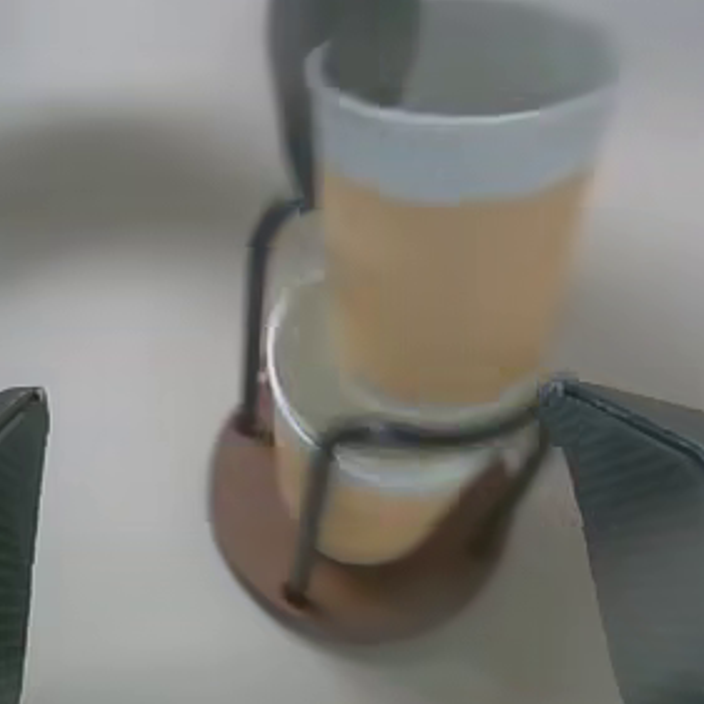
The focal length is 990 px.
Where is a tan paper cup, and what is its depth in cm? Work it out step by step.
Position in the image: (455, 188)
Opposite edges: (323, 216), (582, 196)
Span in pixels = √((582 - 323)² + (216 - 196)²) = 260 px
True span ≈ 5.5 cm
Depth = focal length · true span / span in pixels = 990 · 5.5 / 260 = 20.9 cm
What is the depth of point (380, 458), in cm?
25.8
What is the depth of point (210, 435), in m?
0.347
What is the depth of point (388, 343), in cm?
23.5
